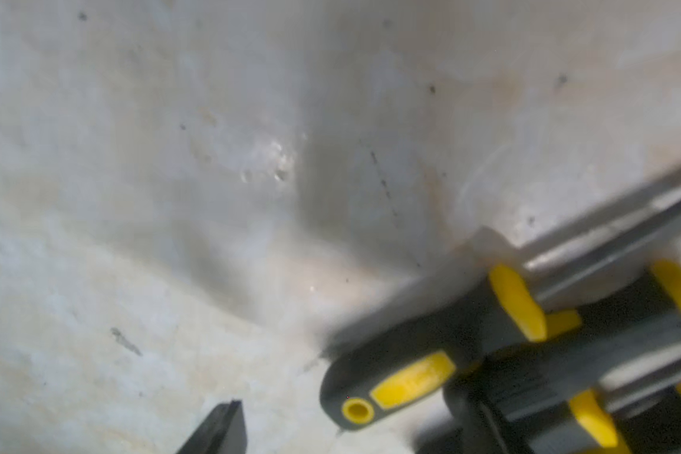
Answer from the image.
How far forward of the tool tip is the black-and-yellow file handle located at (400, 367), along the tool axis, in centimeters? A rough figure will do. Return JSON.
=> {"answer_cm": 1}
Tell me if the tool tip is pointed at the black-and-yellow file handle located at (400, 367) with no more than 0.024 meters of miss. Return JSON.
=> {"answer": true}
